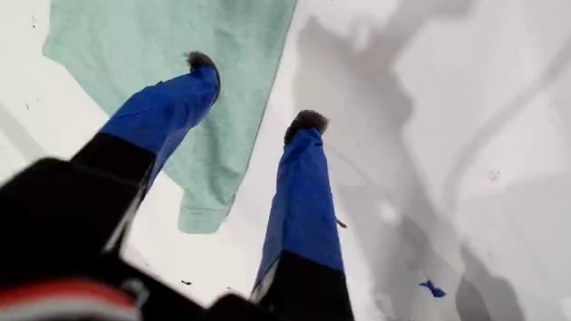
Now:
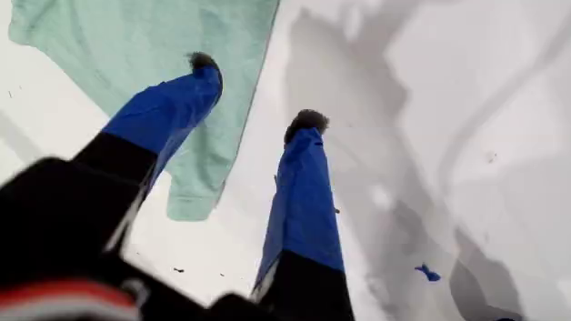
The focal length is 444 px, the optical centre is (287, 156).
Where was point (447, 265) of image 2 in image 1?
[453, 281]
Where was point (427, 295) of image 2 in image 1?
[432, 311]
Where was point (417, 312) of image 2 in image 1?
out of view
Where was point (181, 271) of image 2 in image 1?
[188, 283]
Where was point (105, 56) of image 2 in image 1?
[122, 72]
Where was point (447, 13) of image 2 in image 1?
[452, 35]
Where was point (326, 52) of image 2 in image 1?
[335, 70]
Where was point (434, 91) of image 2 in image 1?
[439, 109]
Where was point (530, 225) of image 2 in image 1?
[534, 243]
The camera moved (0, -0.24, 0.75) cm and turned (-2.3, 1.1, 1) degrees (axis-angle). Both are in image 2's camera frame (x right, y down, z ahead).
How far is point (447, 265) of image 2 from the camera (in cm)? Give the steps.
In image 1: (453, 281)
Lens distortion: small
With the camera's turn undone = (453, 281) rotated by (2.3, -1.1, -1) degrees = (444, 258)
Shift in y = 258 - 265 = -7 px, too small to triangulate
Depth ≈ 25.6 cm
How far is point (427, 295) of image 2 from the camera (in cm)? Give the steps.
In image 1: (432, 311)
Lens distortion: small
With the camera's turn undone = (432, 311) rotated by (2.3, -1.1, -1) degrees = (423, 288)
Shift in y = 288 - 295 = -7 px, too small to triangulate
Depth ≈ 26.6 cm
